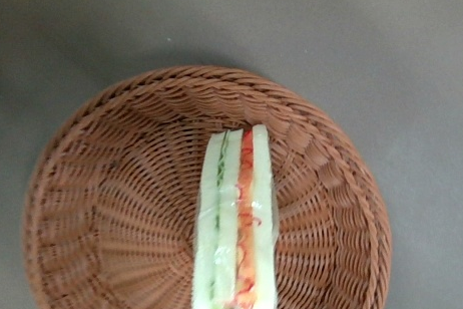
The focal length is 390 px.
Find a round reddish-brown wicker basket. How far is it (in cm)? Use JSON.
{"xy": [98, 231], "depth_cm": 33.3}
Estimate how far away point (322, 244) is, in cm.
33.5
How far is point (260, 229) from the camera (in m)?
0.249
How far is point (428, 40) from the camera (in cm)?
31.8
